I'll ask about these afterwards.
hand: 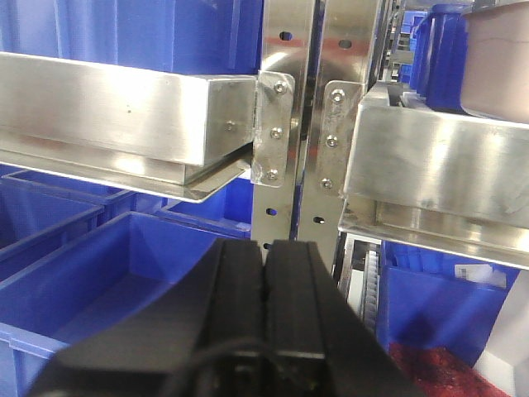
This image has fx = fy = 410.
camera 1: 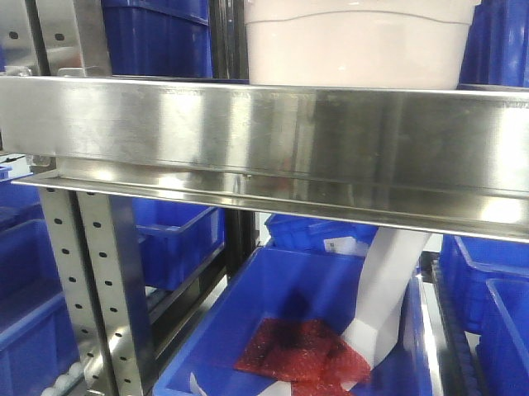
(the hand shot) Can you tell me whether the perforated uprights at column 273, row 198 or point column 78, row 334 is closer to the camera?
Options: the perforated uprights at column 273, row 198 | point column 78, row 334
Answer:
the perforated uprights at column 273, row 198
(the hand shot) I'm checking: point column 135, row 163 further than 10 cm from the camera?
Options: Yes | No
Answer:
Yes
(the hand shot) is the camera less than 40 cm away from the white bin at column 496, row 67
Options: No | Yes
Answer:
No
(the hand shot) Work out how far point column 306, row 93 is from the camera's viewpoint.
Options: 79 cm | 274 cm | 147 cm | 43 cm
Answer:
43 cm
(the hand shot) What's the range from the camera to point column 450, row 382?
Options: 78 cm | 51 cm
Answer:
78 cm
